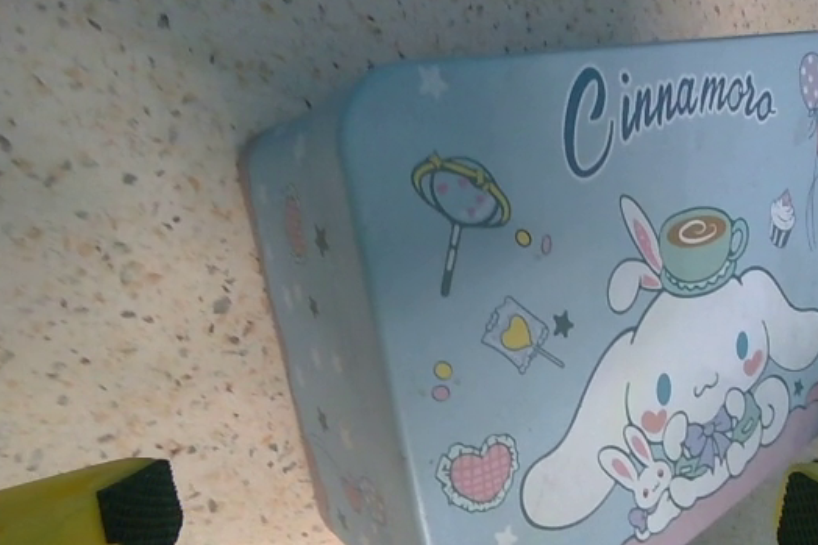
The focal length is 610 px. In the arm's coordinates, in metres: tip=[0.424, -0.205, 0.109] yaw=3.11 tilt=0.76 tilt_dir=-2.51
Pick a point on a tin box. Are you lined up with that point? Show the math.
Tin box: at (433, 364)
Spot straight below the gripper: (375, 440)
Offset right in the image ≈ 0.008 m
Offset up in the image ≈ 0.015 m
Image right, in the arm's axes = (cos(yaw), sin(yaw)) = (cos(3.11), sin(3.11)) = (-1.000, 0.032)
Image up, in the arm's axes = (-sin(yaw), cos(yaw)) = (-0.032, -1.000)
Move = offset right × image right + offset up × image up = 0.008 × (-1.000, 0.032) + 0.015 × (-0.032, -1.000) = (-0.008, -0.015) m
Goal = tip + move = (0.424, -0.205) + (-0.008, -0.015) = (0.416, -0.220) m
Length of the move = √((-0.008)² + (-0.015)²) = 0.017 m
Lined up (within 0.02 m)? 0.017 < 0.02, so yes
